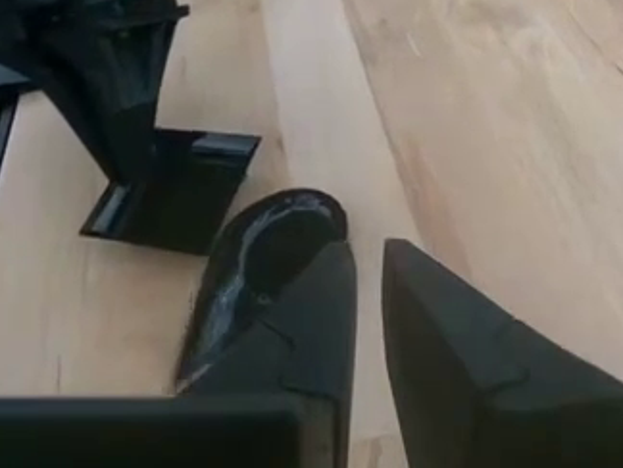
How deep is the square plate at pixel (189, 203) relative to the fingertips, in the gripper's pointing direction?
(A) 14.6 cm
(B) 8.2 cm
A
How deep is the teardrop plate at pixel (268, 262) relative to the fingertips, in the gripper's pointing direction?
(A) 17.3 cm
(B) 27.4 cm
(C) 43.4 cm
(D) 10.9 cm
D
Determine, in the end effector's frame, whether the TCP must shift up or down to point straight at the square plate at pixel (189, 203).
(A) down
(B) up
A
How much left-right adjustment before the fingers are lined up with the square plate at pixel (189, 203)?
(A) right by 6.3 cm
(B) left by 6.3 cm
B
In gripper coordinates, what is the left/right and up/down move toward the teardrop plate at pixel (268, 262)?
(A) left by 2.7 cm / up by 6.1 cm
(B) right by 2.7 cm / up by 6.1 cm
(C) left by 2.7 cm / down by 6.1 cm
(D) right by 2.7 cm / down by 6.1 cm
C
